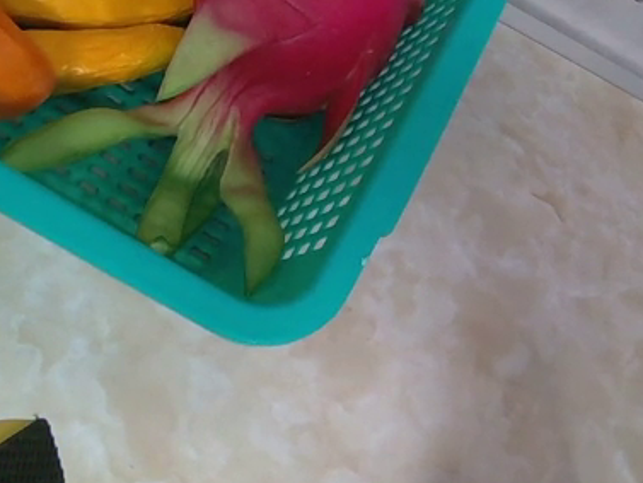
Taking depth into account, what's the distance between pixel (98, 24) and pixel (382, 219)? They're about 17.2 cm apart.
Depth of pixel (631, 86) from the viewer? Pixel (631, 86) sits about 46.8 cm away.
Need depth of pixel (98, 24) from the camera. About 32.0 cm from the camera.
